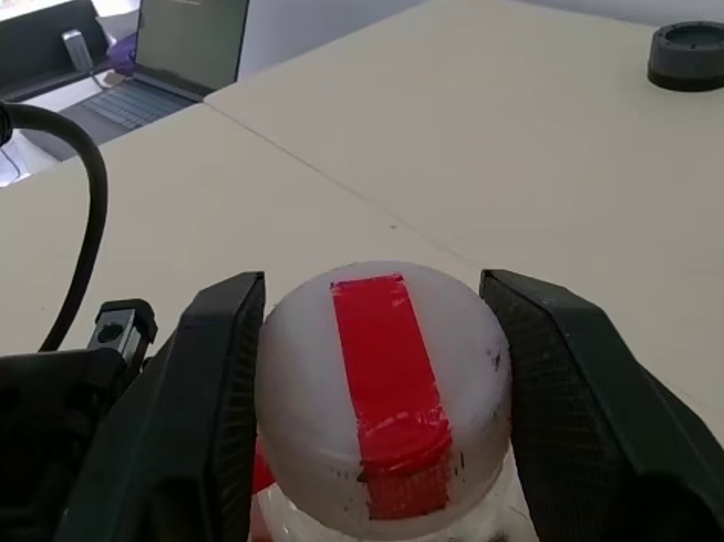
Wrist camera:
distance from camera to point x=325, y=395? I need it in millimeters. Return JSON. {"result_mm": 79}
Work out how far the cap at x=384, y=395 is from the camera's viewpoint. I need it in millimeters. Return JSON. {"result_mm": 78}
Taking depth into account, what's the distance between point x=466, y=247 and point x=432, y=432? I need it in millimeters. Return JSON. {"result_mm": 317}
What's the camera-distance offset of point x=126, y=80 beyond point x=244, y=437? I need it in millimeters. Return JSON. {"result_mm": 967}
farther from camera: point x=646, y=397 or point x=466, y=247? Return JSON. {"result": "point x=466, y=247"}
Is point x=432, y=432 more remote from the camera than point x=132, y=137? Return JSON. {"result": false}
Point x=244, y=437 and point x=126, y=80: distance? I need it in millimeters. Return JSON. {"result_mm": 1112}
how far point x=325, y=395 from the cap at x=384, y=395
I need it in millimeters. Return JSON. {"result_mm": 8}
